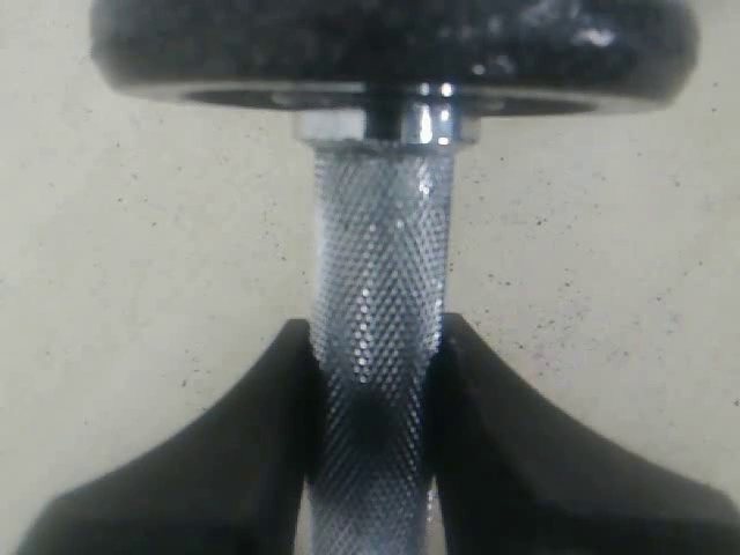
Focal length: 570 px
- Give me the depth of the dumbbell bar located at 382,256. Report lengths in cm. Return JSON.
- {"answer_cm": 9.7}
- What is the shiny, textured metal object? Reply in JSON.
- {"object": "dumbbell handle"}
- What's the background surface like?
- Pale beige with dark specks
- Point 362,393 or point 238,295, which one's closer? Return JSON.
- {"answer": "point 362,393"}
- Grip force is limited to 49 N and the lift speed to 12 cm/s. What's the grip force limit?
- 49 N
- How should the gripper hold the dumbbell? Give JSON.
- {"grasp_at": "textured metal handle", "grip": "firm, jaws on opposite sides", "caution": "may be heavy, so lift slowly"}
